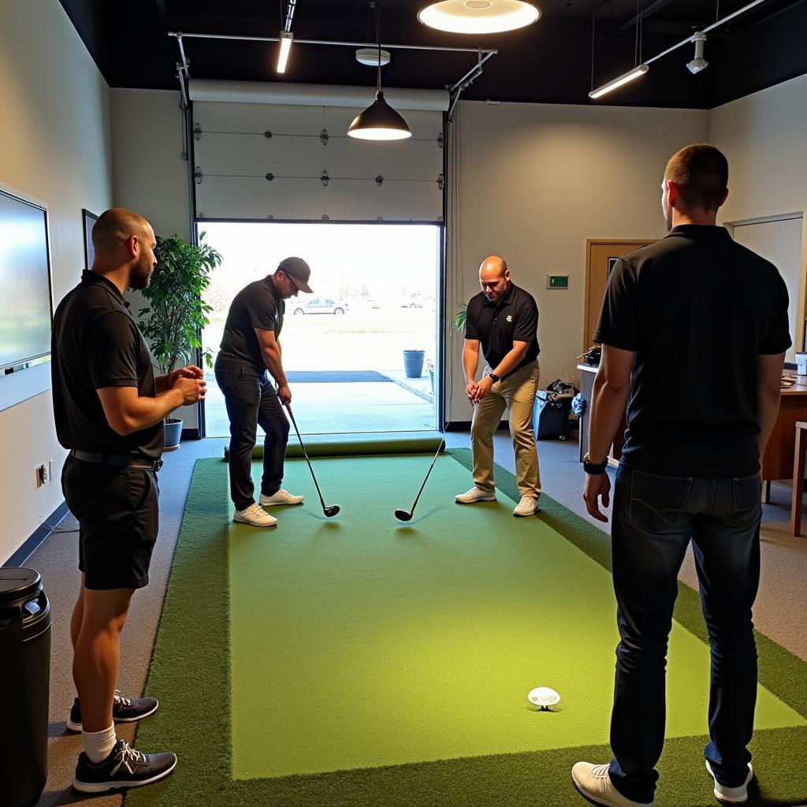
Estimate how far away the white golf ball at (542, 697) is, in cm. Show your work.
Opposite edges: (527, 698), (561, 698)
Physical span ≈ 11.7 cm
Span in pixels = 561 - 527 = 34 px
Focal length ≈ 790 px
Distance = focal length * physical span / span in pixels = 790 * 11.7 / 34 = 271.9 cm
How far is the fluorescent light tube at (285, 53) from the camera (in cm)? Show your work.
Opposite edges: (288, 32), (279, 74)
Physical span ≈ 33.4 cm
Span in pixels = sqrt((288 - 279)^2 + (74 - 32)^2) = 43 px
Distance = focal length * physical span / span in pixels = 790 * 33.4 / 43 = 613.6 cm
